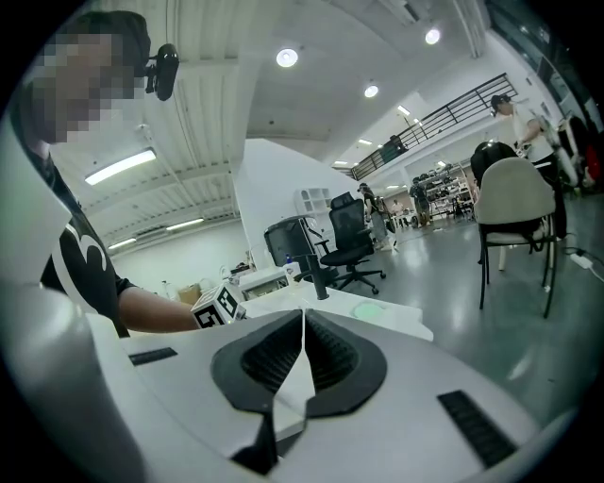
1. Please identify which of the point at (300, 235) and the point at (420, 335) is nearest the camera.
A. the point at (300, 235)
B. the point at (420, 335)
B
2. distance from camera to the point at (207, 248)?
A. 88 centimeters
B. 258 centimeters
C. 151 centimeters
D. 441 centimeters
D
3. Could you estimate how far the point at (342, 234) is from the camera?
A. 326 centimeters
B. 185 centimeters
C. 576 centimeters
D. 1018 centimeters
B
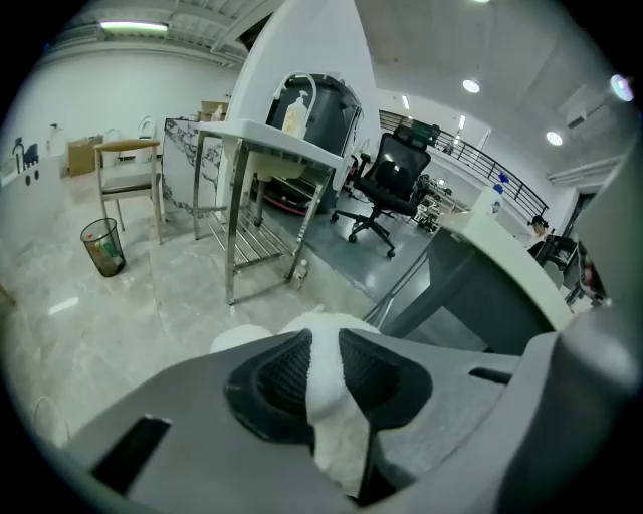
4. Please identify which of the point at (287, 126) and the point at (284, 201) is nearest the camera.
A. the point at (284, 201)
B. the point at (287, 126)
B
5. distance from camera to the point at (351, 123)?
A. 49 centimeters
B. 98 centimeters
B
6. Could you estimate how far the point at (262, 223) is from the camera?
A. 68 centimeters
B. 264 centimeters
C. 168 centimeters
D. 107 centimeters
D
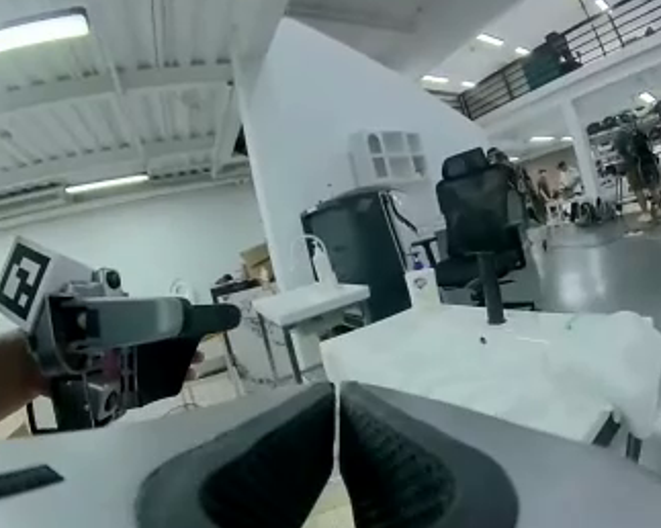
7. Please identify which of the point at (195, 146) and the point at (301, 260) is nearest the camera.
A. the point at (195, 146)
B. the point at (301, 260)
B
8. distance from camera to the point at (195, 258)?
A. 287 centimeters
B. 495 centimeters
B
9. Could you estimate how far the point at (404, 62) is from the camera?
A. 356 centimeters
B. 187 centimeters
C. 679 centimeters
C
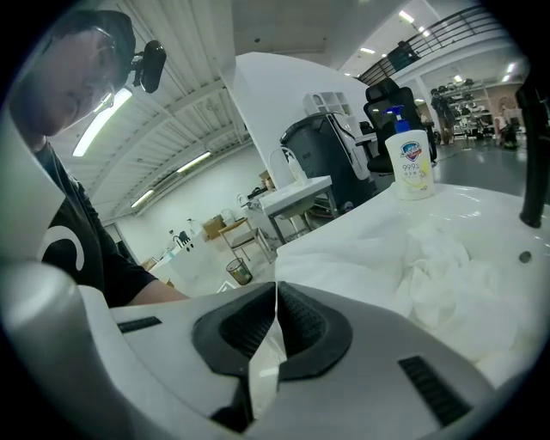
10. Please identify which of the point at (244, 275) and the point at (206, 269) is nearest the camera.
A. the point at (244, 275)
B. the point at (206, 269)
A
11. distance from camera to the point at (321, 262)?
A. 19 centimeters
B. 38 centimeters
A
12. Could you estimate how far the point at (295, 180) is from the camera?
A. 157 centimeters
B. 333 centimeters
A
